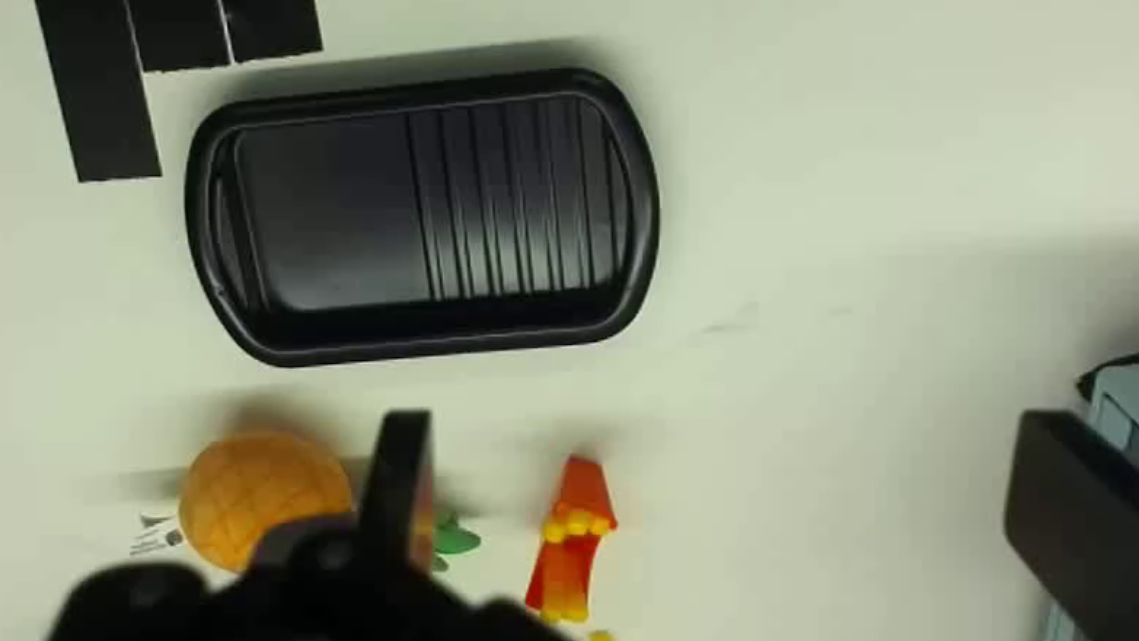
the plush pineapple seen at (261, 496) longest visible dimension: 10 centimeters
camera-to-plush pineapple seen at (261, 496) distance: 60 centimeters
width (the plush pineapple seen at (261, 496)): 6 centimeters
